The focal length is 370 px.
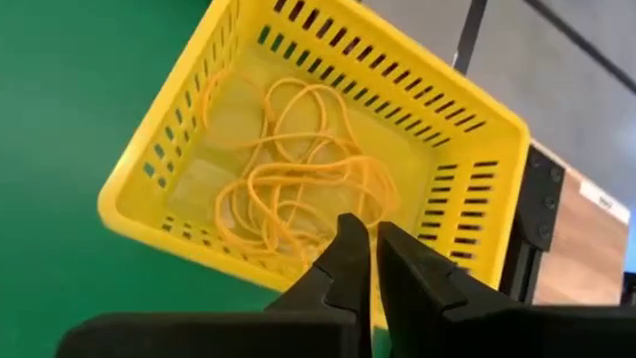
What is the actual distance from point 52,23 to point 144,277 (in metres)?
0.113

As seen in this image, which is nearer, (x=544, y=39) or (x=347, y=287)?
(x=347, y=287)

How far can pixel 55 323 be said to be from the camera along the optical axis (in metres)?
0.147

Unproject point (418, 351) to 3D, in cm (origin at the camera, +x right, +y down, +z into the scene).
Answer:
(2.2, 3.7, 7.8)

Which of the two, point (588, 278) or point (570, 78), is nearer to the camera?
point (588, 278)

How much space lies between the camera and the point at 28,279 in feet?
0.478

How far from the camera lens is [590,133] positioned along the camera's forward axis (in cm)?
162.7

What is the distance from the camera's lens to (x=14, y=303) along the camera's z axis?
0.470ft

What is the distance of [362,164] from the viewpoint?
0.659ft

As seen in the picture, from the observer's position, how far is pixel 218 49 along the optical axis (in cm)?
14.1

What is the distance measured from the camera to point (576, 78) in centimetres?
164.1

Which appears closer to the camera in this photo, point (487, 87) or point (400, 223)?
point (400, 223)

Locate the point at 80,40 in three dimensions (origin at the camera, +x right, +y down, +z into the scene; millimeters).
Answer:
(-101, -59, 162)

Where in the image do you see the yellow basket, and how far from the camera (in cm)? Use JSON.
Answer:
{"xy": [156, 180], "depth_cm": 13.7}

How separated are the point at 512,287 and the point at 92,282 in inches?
8.30

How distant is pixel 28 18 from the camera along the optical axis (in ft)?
0.511

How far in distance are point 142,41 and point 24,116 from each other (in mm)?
56

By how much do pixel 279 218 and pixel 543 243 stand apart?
16.1 centimetres
